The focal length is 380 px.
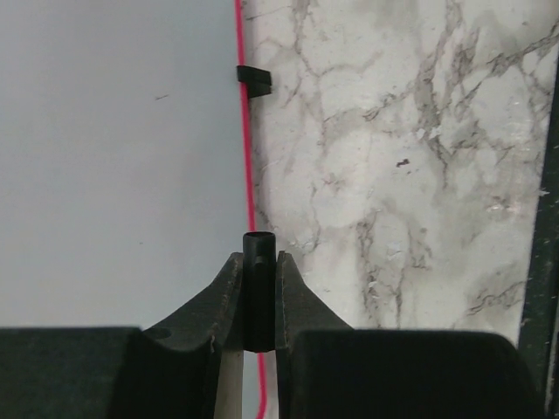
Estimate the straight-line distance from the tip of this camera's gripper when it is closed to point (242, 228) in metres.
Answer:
0.134

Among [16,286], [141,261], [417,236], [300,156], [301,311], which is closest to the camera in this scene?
[301,311]

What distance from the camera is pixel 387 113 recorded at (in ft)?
0.979

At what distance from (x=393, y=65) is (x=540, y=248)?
0.173 meters

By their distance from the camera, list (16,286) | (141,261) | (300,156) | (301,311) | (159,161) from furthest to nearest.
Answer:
(300,156) > (159,161) > (141,261) > (16,286) > (301,311)

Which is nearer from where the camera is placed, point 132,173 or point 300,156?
point 132,173

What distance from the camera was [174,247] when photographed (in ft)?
0.808

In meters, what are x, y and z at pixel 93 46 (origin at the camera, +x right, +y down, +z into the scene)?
(-0.120, -0.104, 0.242)

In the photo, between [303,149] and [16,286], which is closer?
[16,286]

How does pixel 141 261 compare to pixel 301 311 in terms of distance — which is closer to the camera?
pixel 301 311

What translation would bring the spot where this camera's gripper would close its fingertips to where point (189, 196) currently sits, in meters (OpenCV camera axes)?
(-0.055, -0.029, 0.112)

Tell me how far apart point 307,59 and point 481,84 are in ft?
0.459

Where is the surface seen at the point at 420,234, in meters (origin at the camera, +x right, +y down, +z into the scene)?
(0.103, 0.018, 0.276)

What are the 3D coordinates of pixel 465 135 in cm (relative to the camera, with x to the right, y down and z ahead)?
(13.7, -5.5, 27.8)

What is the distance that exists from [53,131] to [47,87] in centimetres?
2.7

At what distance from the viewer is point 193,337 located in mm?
72

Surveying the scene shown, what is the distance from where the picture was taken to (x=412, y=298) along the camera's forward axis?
0.270 m

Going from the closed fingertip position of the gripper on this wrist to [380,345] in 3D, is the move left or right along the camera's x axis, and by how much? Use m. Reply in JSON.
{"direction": "right", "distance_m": 0.016}

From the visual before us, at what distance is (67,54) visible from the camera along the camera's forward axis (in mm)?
232

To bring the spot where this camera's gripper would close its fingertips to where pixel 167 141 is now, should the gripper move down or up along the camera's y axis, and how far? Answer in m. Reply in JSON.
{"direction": "up", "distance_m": 0.067}

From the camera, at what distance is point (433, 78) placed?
292 millimetres

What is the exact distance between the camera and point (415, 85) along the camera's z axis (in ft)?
0.969

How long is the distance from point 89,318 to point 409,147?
0.245m

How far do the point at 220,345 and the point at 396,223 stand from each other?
23.2 cm

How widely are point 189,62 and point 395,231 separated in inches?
7.84

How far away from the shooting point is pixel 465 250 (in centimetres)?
26.6

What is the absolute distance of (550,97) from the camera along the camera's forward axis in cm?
26.6
